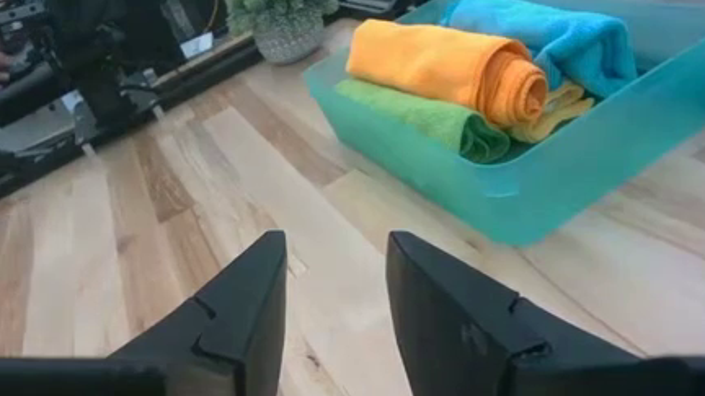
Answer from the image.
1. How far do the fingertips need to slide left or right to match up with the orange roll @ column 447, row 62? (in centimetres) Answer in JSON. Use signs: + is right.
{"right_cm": 10.5}
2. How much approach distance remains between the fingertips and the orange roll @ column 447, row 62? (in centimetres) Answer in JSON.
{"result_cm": 27.9}
